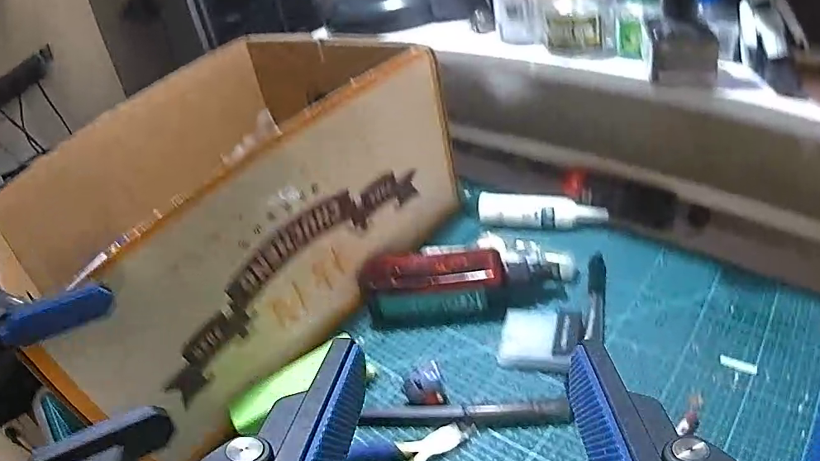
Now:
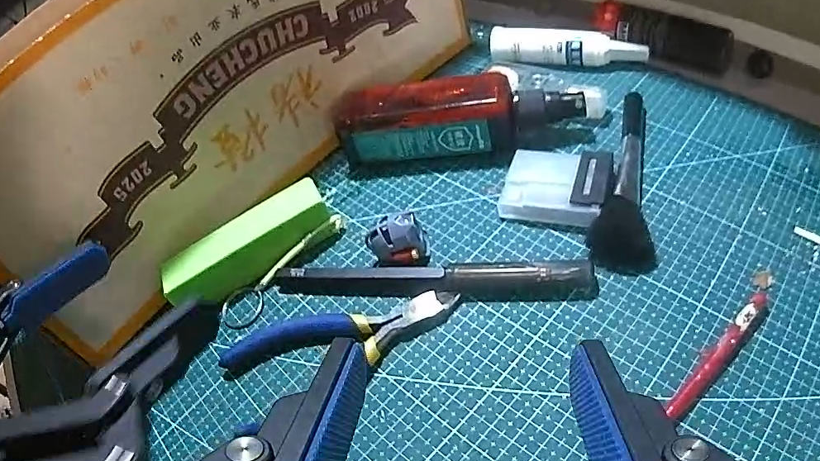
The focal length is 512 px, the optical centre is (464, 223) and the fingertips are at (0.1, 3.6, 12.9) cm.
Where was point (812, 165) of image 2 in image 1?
[738, 303]
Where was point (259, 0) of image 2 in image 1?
[304, 194]
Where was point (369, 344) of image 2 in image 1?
out of view
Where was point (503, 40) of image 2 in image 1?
[490, 208]
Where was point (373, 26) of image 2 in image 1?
[387, 203]
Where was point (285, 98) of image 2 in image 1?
[322, 270]
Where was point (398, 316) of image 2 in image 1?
[429, 441]
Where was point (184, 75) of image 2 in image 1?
[248, 257]
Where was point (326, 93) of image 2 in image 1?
[352, 263]
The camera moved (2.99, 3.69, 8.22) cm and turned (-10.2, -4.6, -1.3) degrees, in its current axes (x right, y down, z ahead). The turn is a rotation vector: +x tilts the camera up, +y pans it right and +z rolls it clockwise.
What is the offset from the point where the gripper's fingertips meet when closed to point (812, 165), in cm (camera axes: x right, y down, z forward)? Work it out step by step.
In image 1: (738, 303)
Lens distortion: too large to triangulate
Depth ≈ 23.1 cm
Right of the camera ≈ 19.1 cm
Down from the camera ≈ -3.2 cm
Offset = (right, down, depth) − fingertips = (19.1, -3.2, 23.1) − (0.1, 3.6, 12.9) = (19.0, -6.8, 10.2) cm
Between the fingers? no
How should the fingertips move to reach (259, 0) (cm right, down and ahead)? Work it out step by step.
In image 1: (304, 194)
Lens distortion: too large to triangulate
Depth ≈ 22.7 cm
Right of the camera ≈ -10.4 cm
Down from the camera ≈ -11.4 cm
Offset = (right, down, depth) − fingertips = (-10.4, -11.4, 22.7) − (0.1, 3.6, 12.9) = (-10.5, -15.0, 9.8) cm
Between the fingers? no
